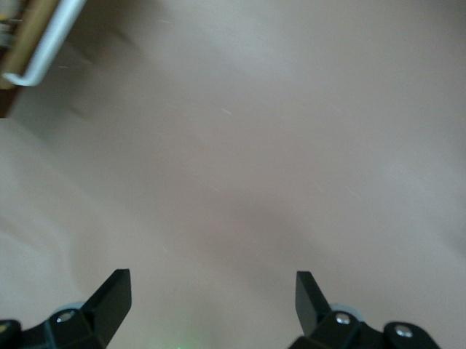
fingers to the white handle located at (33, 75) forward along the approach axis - 25.9 cm
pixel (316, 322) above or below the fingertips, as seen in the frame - below
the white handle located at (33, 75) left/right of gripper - left
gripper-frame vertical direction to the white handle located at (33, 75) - up
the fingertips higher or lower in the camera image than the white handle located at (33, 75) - lower
